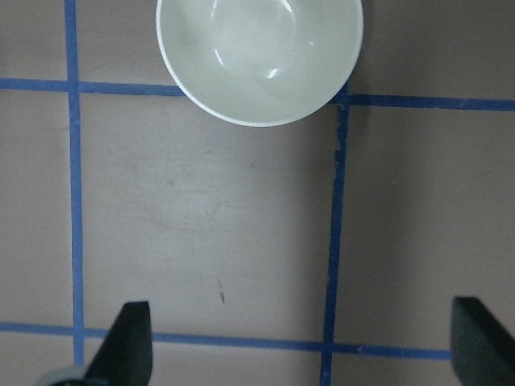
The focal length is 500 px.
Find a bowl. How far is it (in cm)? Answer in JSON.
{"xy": [260, 10], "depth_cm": 42.6}
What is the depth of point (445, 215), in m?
0.459
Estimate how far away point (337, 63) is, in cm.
39.3
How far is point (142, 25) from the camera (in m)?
0.434
